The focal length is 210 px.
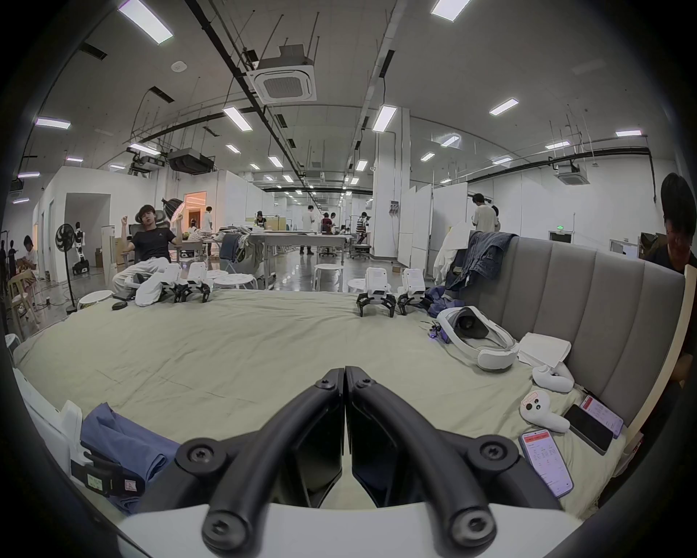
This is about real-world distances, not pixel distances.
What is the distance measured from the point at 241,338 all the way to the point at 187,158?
7.348 metres

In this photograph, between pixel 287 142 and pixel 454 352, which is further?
pixel 287 142

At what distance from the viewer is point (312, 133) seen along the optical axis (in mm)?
6120

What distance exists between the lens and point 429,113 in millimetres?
4944

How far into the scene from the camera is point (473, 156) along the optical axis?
20.151ft

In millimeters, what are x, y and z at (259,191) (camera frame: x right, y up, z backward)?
(-3440, 3350, -6983)

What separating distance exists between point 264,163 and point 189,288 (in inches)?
298.89

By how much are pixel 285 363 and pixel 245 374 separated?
0.101 meters

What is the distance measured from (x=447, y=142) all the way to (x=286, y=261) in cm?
689.4

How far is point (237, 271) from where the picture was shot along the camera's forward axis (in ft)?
7.926

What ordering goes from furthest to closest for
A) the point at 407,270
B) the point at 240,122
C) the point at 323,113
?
the point at 323,113, the point at 240,122, the point at 407,270

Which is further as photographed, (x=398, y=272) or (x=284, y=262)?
(x=284, y=262)

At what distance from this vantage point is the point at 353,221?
274.68 inches

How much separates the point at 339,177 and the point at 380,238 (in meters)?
3.211

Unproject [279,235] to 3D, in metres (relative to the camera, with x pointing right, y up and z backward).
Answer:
(-0.796, 0.499, -2.248)

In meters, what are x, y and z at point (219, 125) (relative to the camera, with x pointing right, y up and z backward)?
(-4.378, 5.220, -4.763)

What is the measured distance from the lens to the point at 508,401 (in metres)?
0.305

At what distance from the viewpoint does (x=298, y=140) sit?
21.031ft

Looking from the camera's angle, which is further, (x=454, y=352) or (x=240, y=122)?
(x=240, y=122)

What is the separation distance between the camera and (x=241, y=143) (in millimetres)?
5864

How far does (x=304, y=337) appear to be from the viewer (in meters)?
0.596

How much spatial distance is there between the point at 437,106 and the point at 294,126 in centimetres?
479.2

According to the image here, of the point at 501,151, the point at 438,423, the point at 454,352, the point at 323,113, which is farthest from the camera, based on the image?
the point at 501,151
